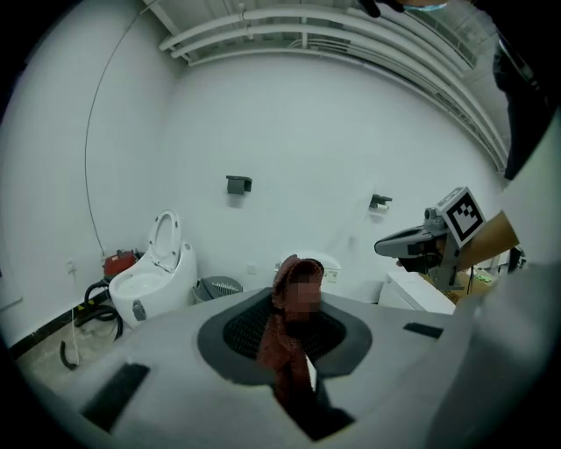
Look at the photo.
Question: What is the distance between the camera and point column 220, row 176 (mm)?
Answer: around 1025 millimeters

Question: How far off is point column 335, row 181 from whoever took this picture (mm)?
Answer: around 958 millimeters

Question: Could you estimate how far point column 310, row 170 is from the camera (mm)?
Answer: around 963 millimeters

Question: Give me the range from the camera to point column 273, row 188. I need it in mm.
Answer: around 1010 millimeters

